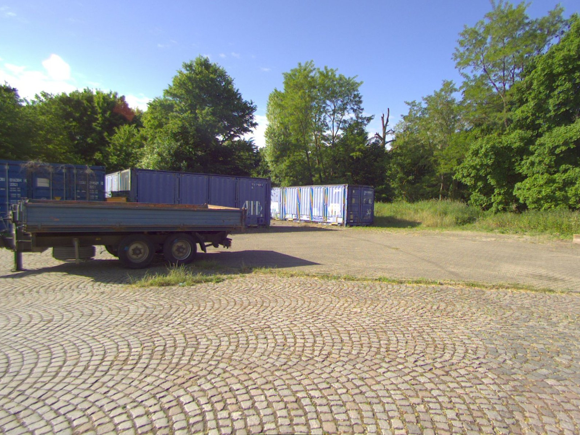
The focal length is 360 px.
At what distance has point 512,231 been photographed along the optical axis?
18.6m

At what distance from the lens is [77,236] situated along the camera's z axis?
768 cm

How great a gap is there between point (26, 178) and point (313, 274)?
11.4m

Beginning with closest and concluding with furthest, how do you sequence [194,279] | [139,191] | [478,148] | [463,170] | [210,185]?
[194,279], [139,191], [210,185], [478,148], [463,170]

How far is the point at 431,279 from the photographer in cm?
740

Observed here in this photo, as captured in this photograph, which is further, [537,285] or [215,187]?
[215,187]

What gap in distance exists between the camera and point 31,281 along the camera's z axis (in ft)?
21.0

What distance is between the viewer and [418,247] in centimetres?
1204

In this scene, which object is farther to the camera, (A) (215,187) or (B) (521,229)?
(B) (521,229)

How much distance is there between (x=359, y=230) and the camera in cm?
1744

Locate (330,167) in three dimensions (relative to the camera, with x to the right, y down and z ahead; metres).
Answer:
(4.47, -5.32, 39.50)

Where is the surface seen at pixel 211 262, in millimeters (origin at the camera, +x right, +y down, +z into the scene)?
(-1870, 1019, 8425)

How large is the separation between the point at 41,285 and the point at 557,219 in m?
23.2

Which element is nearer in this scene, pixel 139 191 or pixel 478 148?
pixel 139 191

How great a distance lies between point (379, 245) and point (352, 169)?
27.3m

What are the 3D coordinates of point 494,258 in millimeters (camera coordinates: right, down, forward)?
(6012, 1157, 10518)

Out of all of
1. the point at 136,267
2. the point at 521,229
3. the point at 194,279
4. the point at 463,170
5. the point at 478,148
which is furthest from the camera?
the point at 463,170

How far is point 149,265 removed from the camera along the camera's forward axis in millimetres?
8132

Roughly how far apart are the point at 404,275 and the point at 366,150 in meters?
33.1

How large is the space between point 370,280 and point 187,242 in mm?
4381

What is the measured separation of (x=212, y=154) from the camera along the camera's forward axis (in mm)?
36411

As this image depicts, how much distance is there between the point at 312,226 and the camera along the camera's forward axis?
63.3 ft

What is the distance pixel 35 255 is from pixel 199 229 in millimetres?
3925
